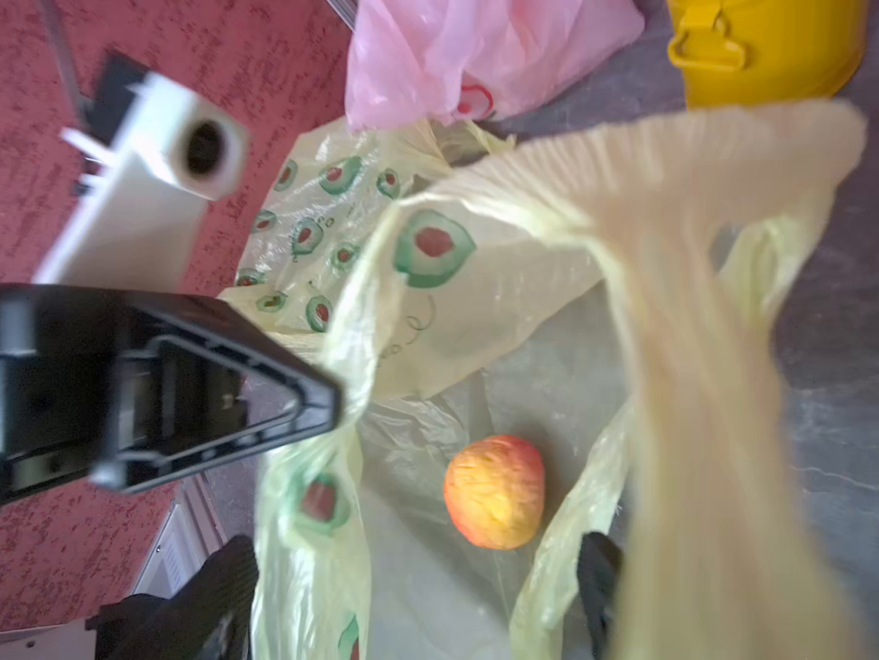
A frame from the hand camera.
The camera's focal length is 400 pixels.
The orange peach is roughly 0.065 m across.
